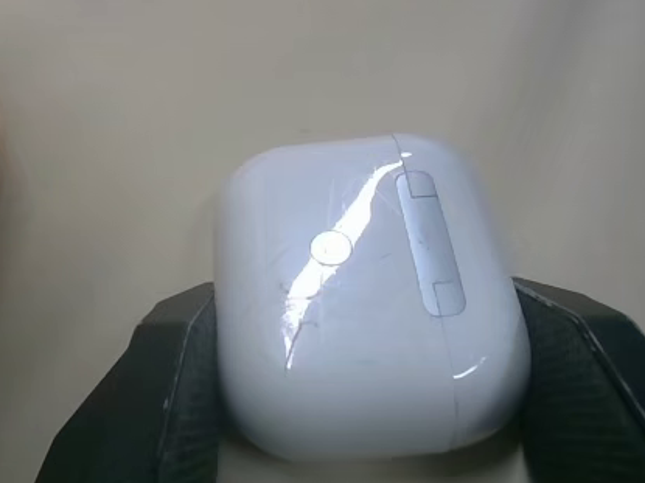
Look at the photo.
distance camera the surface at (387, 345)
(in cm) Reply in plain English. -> Maybe 8.2 centimeters.
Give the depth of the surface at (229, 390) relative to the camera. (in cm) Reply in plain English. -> It's 8.3 centimeters away.
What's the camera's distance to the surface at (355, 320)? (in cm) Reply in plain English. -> Close to 8.4 centimeters.
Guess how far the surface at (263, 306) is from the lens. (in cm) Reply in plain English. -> About 8.5 centimeters.
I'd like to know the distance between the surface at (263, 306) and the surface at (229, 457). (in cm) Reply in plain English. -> I get 2.2 centimeters.
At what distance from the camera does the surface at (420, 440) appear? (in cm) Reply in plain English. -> Looks like 8.4 centimeters.
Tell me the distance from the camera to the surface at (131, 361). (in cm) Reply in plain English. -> Roughly 7.1 centimeters from the viewpoint.
